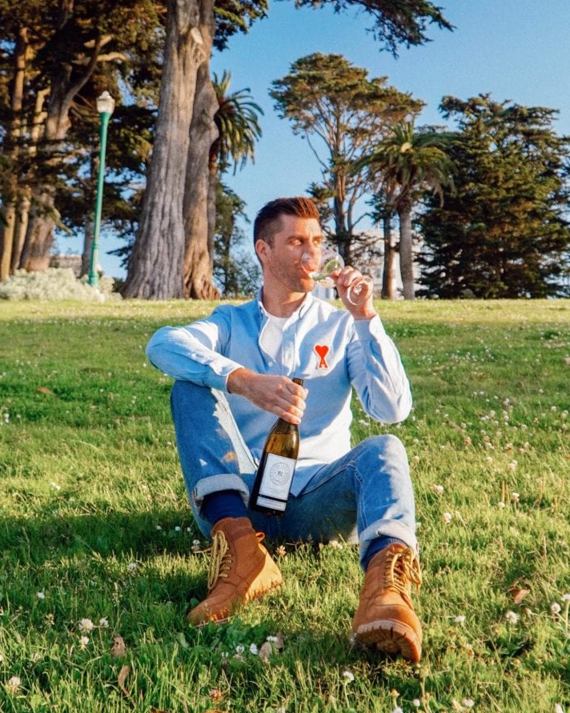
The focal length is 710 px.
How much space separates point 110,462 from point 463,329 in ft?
30.1

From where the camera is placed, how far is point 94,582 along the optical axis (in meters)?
3.01

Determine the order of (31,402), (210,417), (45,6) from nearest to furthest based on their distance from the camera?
1. (210,417)
2. (31,402)
3. (45,6)

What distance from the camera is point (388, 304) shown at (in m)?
18.7

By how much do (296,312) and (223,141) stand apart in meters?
28.4

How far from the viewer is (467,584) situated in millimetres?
2938

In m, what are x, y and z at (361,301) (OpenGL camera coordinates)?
(0.35, 0.25, -3.25)

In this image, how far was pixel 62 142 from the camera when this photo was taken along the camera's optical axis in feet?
80.7

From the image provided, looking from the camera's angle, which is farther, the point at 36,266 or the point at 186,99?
the point at 36,266

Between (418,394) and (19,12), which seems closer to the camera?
(418,394)

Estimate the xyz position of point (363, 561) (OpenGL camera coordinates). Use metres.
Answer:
(0.30, -0.79, -2.77)

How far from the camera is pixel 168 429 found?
581 centimetres

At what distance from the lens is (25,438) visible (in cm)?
554

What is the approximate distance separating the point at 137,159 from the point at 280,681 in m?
31.0

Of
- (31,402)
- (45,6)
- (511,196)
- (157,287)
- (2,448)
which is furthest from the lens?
(511,196)

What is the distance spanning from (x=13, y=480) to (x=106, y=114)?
62.8 feet

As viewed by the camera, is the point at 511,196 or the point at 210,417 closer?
the point at 210,417

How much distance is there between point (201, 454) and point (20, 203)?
73.7 ft

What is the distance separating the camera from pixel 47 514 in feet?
12.8

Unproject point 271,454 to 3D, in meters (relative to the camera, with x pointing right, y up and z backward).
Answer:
(-0.06, -0.44, -3.17)

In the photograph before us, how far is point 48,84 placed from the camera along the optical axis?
3045 centimetres

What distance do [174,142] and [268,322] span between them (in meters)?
20.3

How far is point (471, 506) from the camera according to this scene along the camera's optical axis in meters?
3.86
